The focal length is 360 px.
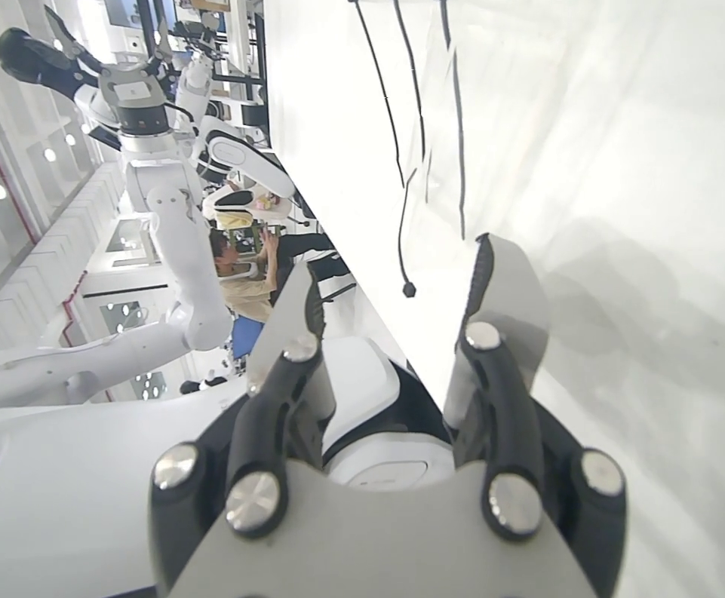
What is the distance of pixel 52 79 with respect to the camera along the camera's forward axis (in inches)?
54.95

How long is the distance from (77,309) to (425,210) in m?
6.787

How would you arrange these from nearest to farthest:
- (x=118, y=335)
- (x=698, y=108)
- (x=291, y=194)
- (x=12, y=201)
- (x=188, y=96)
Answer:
(x=698, y=108)
(x=118, y=335)
(x=188, y=96)
(x=291, y=194)
(x=12, y=201)

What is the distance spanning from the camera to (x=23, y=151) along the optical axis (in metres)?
5.041

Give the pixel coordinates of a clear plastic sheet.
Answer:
(440, 108)

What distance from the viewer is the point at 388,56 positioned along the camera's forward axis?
0.206 meters

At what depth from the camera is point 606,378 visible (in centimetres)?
10.7

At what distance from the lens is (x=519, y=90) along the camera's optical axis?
4.65 inches

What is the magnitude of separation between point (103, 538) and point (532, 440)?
462 millimetres

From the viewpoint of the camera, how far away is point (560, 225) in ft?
0.368

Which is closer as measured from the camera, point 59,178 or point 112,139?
point 112,139

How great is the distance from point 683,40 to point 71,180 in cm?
781.5

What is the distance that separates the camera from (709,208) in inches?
2.88

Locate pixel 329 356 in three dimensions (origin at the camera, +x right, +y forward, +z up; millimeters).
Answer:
(-42, 547, -83)

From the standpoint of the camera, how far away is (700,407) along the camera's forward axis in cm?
8.4

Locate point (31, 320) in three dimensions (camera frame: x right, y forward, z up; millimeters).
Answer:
(-4207, 4850, -228)

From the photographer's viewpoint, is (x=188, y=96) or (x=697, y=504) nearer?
(x=697, y=504)

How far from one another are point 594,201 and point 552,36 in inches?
2.35
